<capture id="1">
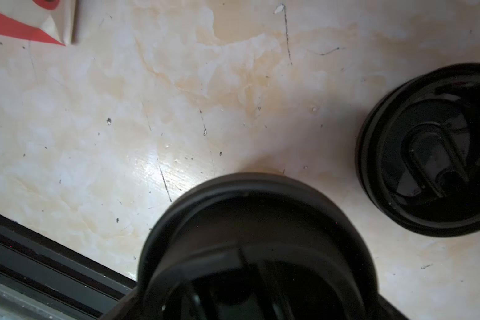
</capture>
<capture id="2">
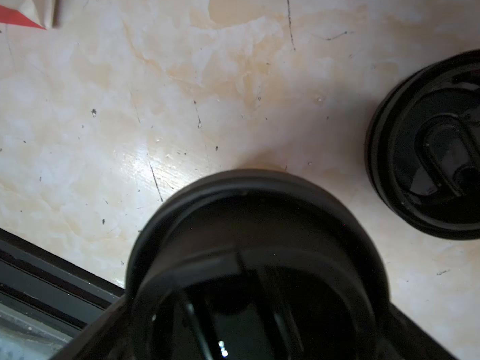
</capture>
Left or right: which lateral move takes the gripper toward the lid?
right
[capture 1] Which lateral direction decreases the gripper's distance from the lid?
right
